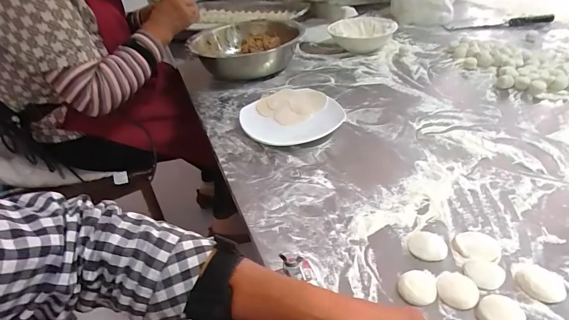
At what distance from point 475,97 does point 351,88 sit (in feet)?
0.786

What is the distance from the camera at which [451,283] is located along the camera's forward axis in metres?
0.367

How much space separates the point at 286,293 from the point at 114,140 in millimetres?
682

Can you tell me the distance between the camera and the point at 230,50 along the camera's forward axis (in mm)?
916

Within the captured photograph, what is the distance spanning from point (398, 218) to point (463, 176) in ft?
0.446

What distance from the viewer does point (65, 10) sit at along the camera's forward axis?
619 mm

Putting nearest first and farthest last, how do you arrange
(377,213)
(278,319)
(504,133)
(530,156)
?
(278,319) → (377,213) → (530,156) → (504,133)

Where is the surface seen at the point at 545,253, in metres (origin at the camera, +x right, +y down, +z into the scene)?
(0.286, 0.102, 0.387)

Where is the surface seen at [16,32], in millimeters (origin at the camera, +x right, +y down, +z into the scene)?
(-462, -220, 609)

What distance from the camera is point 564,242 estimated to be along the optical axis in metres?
0.395

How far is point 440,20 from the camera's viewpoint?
1.044 meters

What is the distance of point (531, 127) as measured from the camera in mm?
583

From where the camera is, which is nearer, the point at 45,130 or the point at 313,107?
the point at 313,107

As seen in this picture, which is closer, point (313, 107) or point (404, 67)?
point (313, 107)

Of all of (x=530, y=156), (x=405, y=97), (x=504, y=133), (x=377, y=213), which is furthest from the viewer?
(x=405, y=97)

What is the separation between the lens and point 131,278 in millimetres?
273

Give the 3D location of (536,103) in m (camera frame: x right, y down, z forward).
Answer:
(0.463, -0.103, 0.650)

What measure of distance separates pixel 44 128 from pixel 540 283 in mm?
913

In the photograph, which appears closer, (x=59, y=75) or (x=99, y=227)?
(x=99, y=227)

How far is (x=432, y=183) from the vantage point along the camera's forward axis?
19.52 inches

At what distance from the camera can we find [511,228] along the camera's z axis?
419mm

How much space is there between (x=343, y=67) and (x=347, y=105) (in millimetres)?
181

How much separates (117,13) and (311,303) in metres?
0.806
